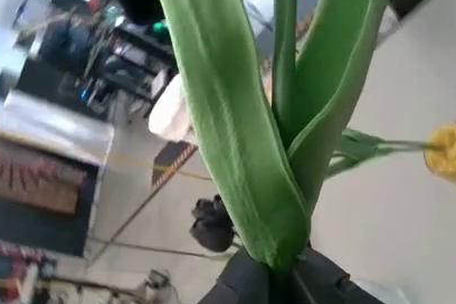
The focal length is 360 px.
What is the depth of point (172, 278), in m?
2.97
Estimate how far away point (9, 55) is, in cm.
442.6
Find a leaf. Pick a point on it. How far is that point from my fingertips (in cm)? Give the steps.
Where the fingertips would meet: at (271, 256), depth ≈ 11.0 cm
Leaf: at (210, 32), depth ≈ 7.8 cm
Ahead = object depth - fingertip depth = 7.8 - 11.0 = -3.2 cm
Right of the fingertips ≈ -1.6 cm
Down from the fingertips ≈ -5.3 cm
Distance = √(ahead² + right² + down²) = √((-3.2)² + (-1.6)² + (-5.3)²) = 6.4 cm
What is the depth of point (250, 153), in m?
0.08
